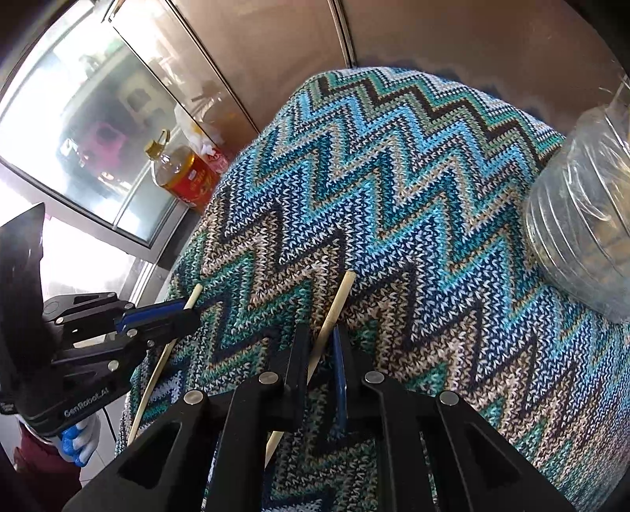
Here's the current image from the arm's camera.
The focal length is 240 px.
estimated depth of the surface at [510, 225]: 11 centimeters
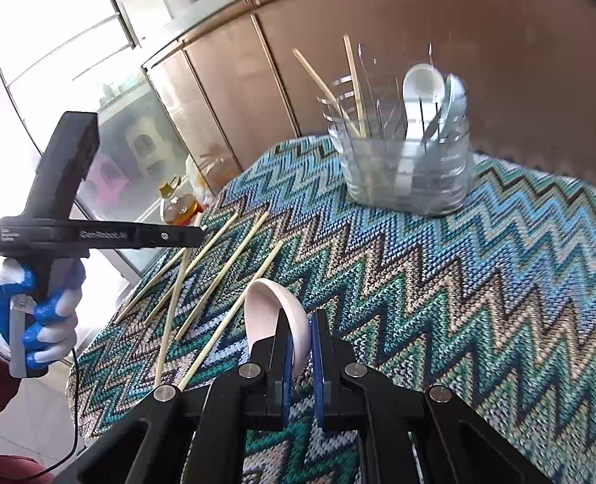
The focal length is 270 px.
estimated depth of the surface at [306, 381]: 19 centimeters
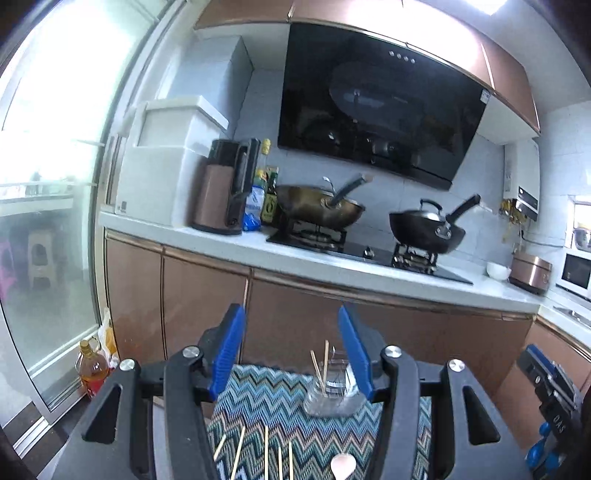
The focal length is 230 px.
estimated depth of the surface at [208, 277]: 54 centimeters
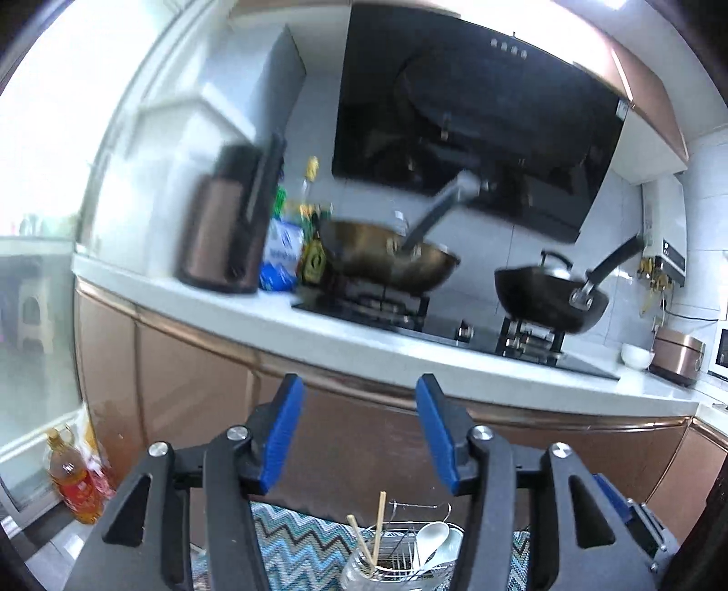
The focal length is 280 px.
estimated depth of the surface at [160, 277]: 39 centimeters
